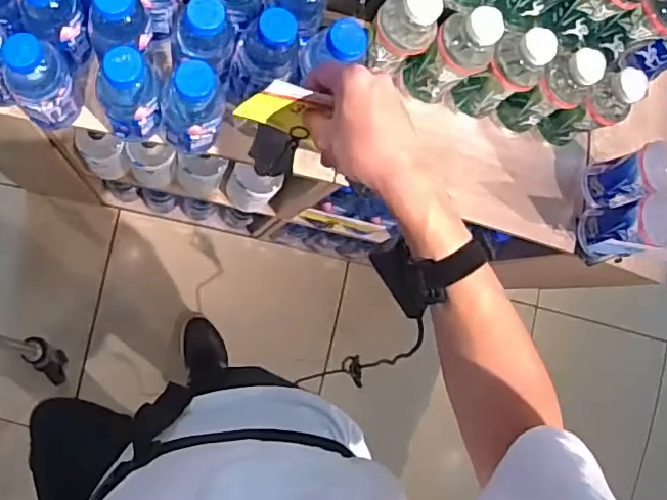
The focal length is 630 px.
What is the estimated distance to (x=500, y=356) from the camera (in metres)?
0.47

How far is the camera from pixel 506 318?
0.48 meters

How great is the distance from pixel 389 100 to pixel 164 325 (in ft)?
3.56

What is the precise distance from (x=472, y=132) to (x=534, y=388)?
1.571ft

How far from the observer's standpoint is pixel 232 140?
30.71 inches

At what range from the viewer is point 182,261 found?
1.47 meters

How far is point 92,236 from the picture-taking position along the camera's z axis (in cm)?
142.3

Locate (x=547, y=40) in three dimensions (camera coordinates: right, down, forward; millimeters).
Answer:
(257, -225, 656)

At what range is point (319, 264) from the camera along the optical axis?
155.5 cm

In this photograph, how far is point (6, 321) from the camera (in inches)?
53.42

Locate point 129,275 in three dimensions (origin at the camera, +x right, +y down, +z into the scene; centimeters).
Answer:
(-47.9, 6.1, 142.4)

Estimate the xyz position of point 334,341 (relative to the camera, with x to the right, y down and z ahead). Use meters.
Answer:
(0.006, 0.218, 1.526)

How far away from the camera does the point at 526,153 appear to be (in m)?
0.88

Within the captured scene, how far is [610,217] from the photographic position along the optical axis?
0.82 meters
